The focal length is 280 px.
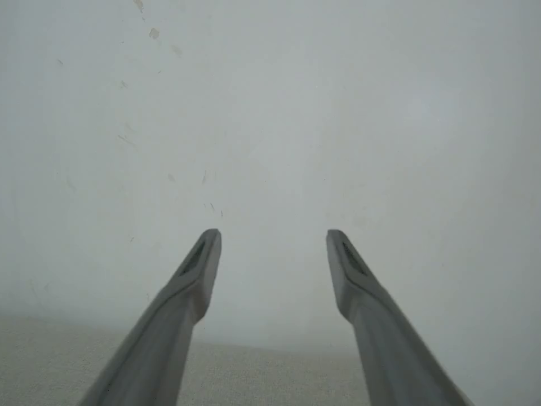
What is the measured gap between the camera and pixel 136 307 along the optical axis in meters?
0.565

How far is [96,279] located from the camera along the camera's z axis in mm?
564

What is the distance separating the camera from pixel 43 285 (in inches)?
22.47

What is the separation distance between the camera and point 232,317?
0.560 metres

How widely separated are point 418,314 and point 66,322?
741 millimetres

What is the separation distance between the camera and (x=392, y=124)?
1.621 feet

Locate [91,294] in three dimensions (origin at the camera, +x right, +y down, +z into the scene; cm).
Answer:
(-37.3, 19.0, 56.8)

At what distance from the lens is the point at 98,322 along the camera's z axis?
22.55 inches

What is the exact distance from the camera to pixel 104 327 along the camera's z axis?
0.573 meters

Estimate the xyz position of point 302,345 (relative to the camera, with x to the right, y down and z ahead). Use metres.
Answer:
(0.067, 0.300, 0.559)

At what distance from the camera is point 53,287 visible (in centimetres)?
57.0

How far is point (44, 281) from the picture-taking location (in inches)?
22.44

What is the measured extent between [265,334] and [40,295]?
18.97 inches

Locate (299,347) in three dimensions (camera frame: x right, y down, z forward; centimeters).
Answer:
(6.1, 30.4, 56.0)
